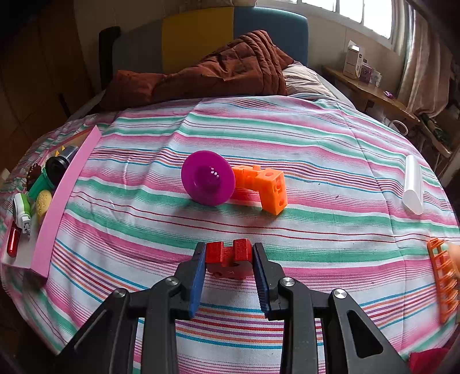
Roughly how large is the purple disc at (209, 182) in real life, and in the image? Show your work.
Real size ≈ 5.5 cm
Opposite edges: (195, 152), (220, 203)
Size in pixels = √((220 − 195)² + (203 − 152)²) = 57 px
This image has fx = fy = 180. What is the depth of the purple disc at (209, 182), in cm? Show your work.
Depth = focal length × real size / size in pixels = 180 × 5.5 / 57 = 17.4 cm
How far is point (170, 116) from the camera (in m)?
0.305
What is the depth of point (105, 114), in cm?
36.3
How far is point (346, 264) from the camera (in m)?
0.135
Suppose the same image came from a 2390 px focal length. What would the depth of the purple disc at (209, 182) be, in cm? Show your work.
Depth = focal length × real size / size in pixels = 2390 × 5.5 / 57 = 230.6 cm
